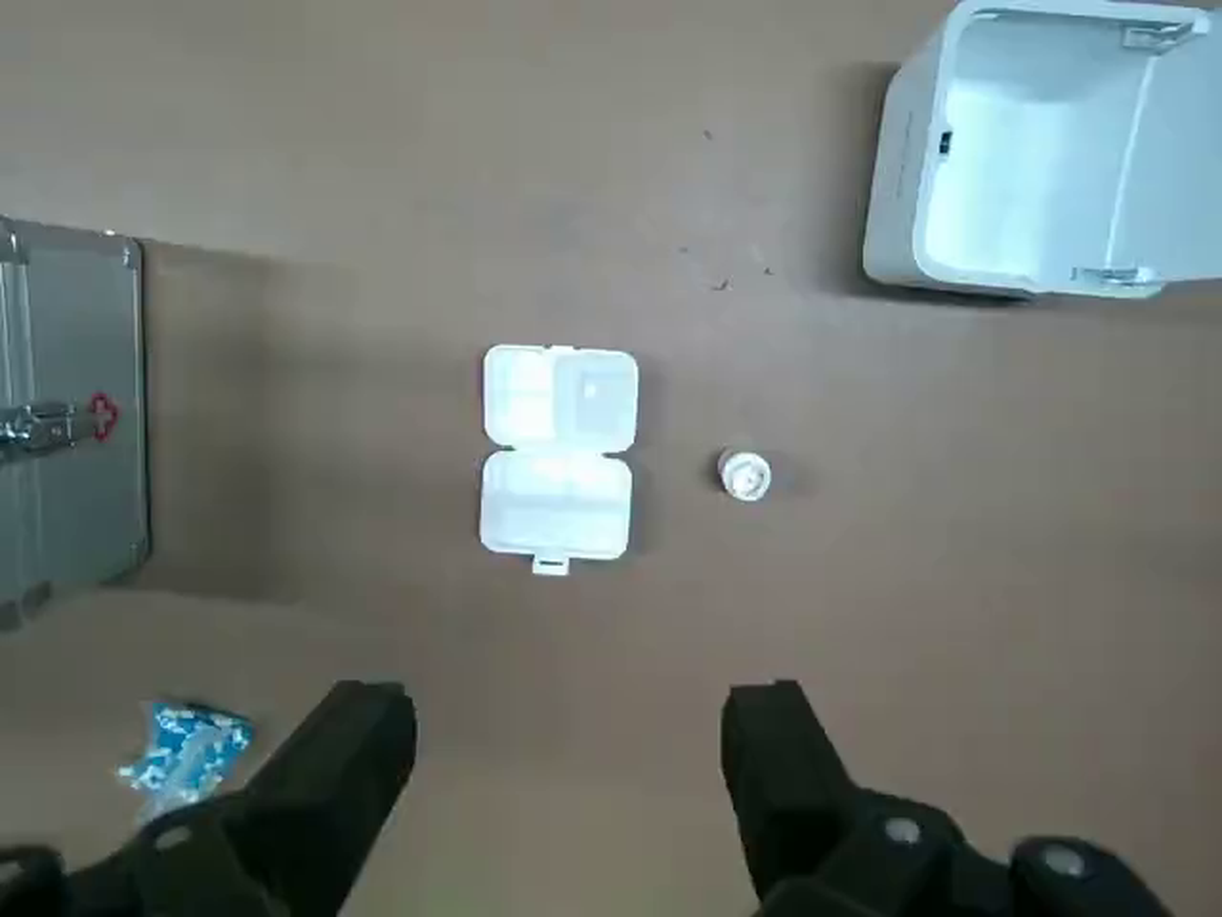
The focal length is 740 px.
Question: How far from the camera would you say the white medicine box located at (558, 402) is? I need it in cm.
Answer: 53.3 cm

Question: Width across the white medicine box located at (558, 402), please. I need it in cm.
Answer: 9.8 cm

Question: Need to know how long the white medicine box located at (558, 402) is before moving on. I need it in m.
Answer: 0.162 m

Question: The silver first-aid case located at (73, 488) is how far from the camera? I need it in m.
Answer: 0.485 m

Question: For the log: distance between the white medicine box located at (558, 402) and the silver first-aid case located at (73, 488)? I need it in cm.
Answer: 32.7 cm

